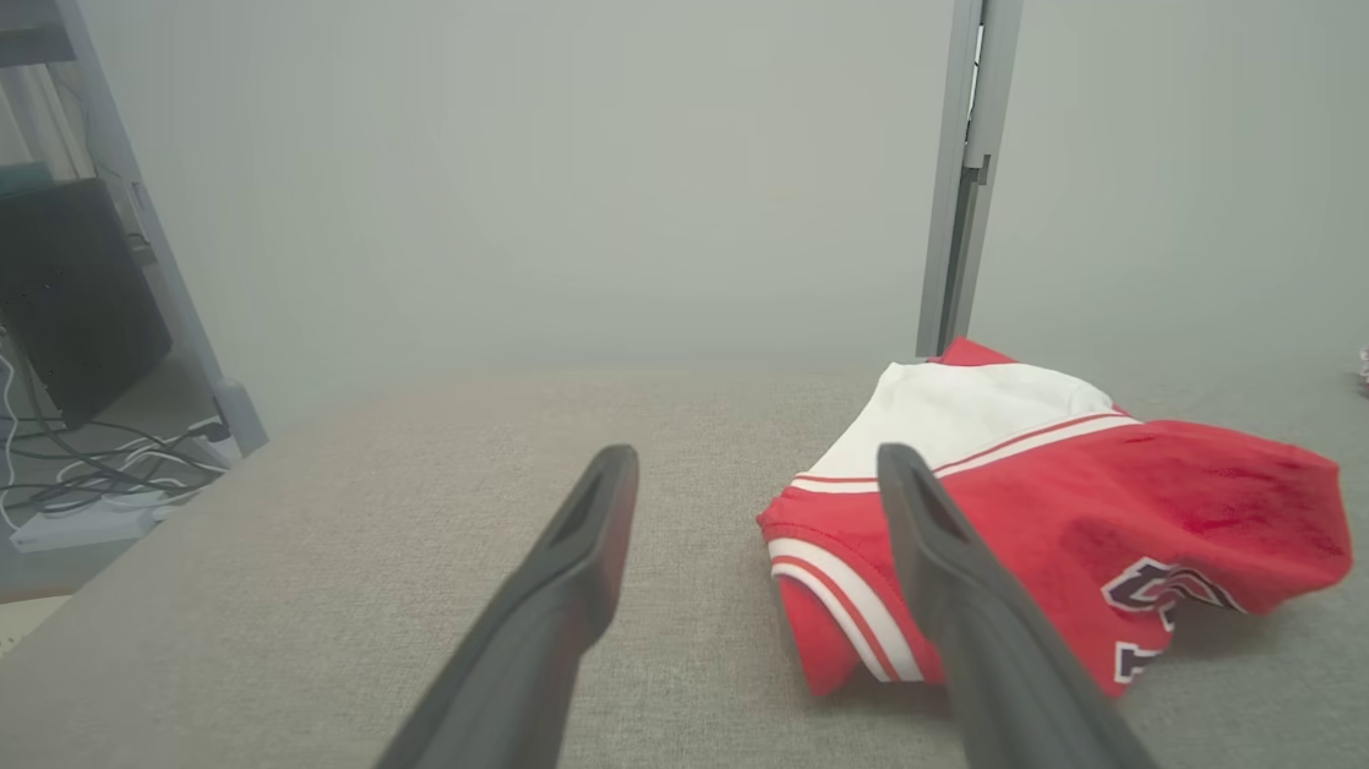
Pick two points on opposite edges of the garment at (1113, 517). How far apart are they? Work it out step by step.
True size: about 21.3 cm
Endpoints: (759, 516), (1346, 518)
Size in pixels = sqrt((1346 - 759)^2 + (518 - 516)^2) = 587 px
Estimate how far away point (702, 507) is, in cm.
31.1
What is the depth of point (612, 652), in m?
0.24
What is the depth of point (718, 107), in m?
0.67
